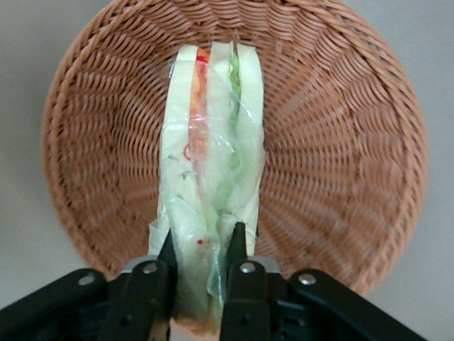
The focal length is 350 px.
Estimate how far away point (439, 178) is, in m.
0.30
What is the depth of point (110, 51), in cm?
27.5
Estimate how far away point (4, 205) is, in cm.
37.1
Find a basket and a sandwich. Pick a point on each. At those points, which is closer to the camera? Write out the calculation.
Basket: at (332, 68), depth: about 27.1 cm
Sandwich: at (210, 178), depth: about 14.4 cm
Depths: 14.4 < 27.1
Closer: sandwich
